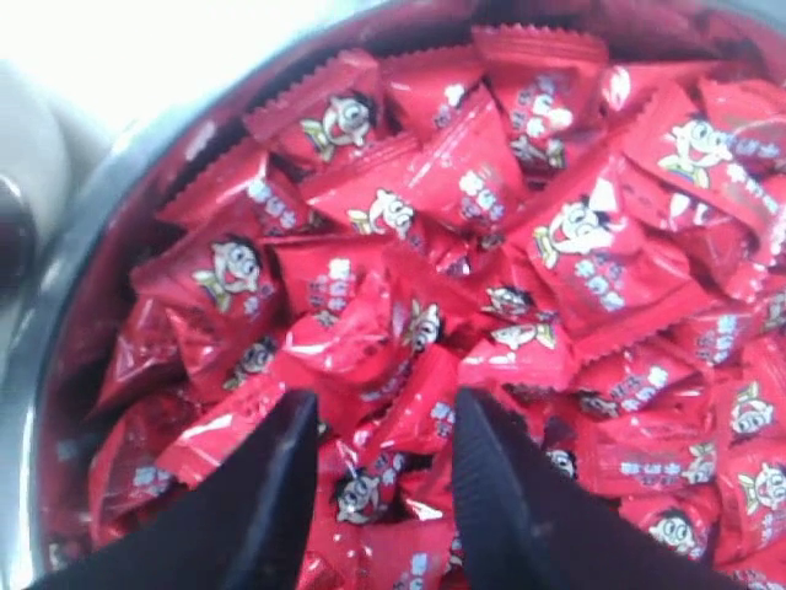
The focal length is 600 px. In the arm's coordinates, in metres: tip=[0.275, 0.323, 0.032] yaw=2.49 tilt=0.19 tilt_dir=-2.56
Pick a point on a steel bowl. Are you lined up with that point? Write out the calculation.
Steel bowl: at (80, 300)
Going straight down, the gripper lands at: (383, 403)
Error right in the image ≈ -0.061 m
Error up in the image ≈ 0.024 m
Image right, in the arm's axes = (cos(yaw), sin(yaw)) = (cos(2.49), sin(2.49)) = (-0.795, 0.606)
Image up, in the arm's axes = (-sin(yaw), cos(yaw)) = (-0.606, -0.795)
Move = error right · image right + error up · image up = -0.061 · (-0.795, 0.606) + 0.024 · (-0.606, -0.795) = (0.034, -0.056) m
New position = tip + move = (0.275, 0.323) + (0.034, -0.056) = (0.309, 0.267) m
Length of the move = √(0.034² + (-0.056)²) = 0.066 m
Lined up (within 0.02 m)? 0.066 ≥ 0.02, so no
